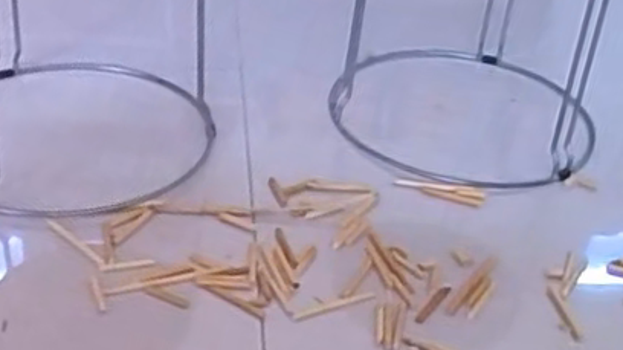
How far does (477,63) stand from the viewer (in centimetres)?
142.9

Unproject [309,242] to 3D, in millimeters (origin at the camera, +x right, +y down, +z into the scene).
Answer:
(-3, 74, 1002)

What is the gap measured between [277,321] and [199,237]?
156 millimetres

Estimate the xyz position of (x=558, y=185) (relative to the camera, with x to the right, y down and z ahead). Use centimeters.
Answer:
(30.4, 1.3, 112.9)

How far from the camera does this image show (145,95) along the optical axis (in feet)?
8.658

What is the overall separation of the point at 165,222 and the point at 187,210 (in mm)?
32

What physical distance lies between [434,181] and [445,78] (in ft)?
1.314

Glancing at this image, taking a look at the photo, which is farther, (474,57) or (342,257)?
(474,57)

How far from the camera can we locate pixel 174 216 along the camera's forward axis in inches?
39.73

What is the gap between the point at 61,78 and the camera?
8.816 feet

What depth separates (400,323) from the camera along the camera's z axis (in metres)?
0.895

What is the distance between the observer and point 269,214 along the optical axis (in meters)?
1.024

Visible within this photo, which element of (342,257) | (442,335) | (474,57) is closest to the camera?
(442,335)

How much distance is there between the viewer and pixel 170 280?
0.912 m

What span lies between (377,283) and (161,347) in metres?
0.231

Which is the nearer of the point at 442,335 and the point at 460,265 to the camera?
the point at 442,335

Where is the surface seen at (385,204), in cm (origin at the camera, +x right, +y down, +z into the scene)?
(9.1, 3.6, 112.5)

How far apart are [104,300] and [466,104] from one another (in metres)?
0.813

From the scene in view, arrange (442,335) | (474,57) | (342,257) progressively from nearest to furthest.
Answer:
(442,335) < (342,257) < (474,57)

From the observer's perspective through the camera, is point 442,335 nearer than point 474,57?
Yes

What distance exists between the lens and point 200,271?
92.8 centimetres

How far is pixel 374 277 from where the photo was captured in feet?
3.100

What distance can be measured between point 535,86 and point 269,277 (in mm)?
679
